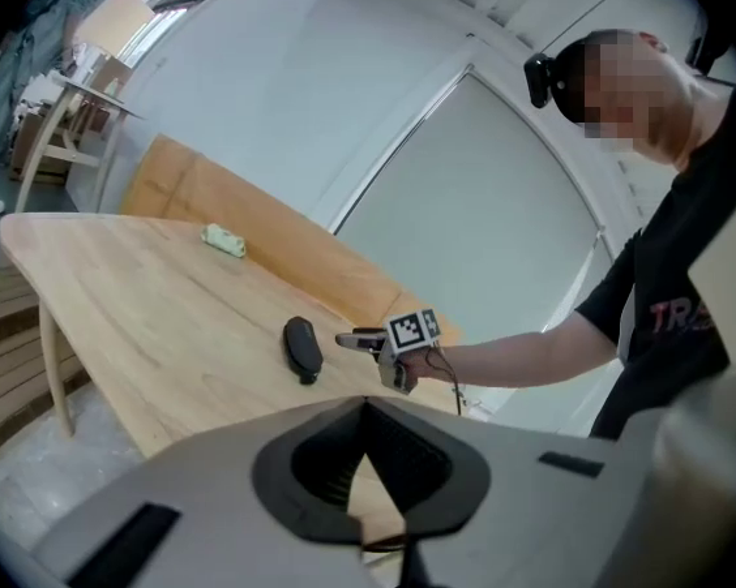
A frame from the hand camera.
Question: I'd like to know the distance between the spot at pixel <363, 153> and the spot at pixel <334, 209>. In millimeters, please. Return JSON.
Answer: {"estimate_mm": 287}

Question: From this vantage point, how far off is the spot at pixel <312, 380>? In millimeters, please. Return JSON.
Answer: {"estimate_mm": 346}

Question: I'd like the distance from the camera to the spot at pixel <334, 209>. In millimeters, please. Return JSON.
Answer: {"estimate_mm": 797}

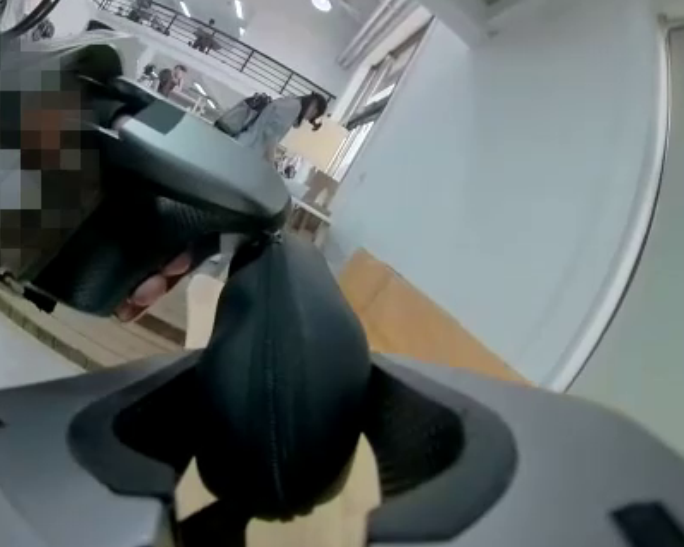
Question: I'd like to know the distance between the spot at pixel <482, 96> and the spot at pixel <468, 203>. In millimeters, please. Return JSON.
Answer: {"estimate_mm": 717}

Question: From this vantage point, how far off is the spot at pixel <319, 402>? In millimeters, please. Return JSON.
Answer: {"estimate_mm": 90}

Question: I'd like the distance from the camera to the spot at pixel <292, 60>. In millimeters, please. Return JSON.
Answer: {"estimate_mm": 4631}

